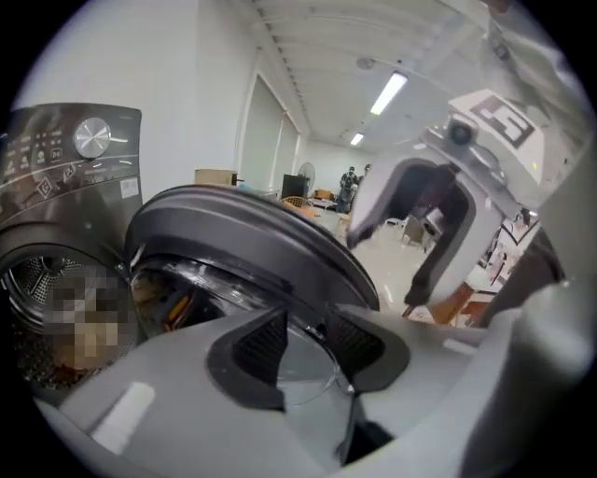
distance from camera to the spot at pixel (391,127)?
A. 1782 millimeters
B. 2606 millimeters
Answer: B.
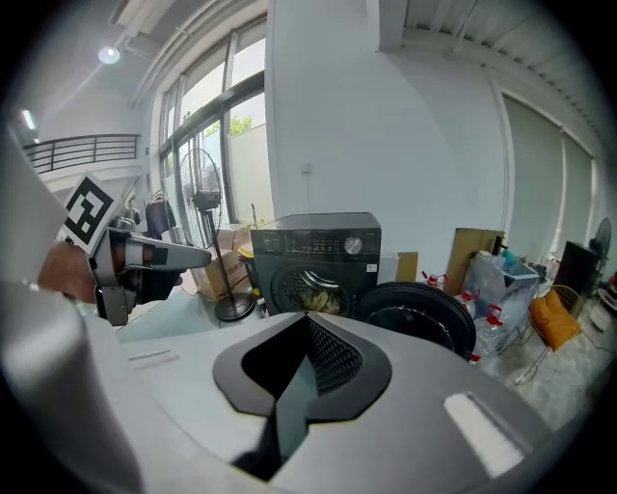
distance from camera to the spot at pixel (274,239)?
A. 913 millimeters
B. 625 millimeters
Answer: B.
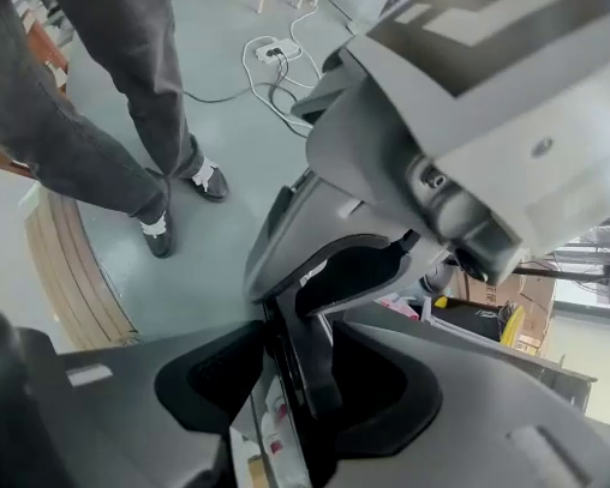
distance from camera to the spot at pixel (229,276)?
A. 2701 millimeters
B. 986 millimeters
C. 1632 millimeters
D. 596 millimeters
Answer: D.
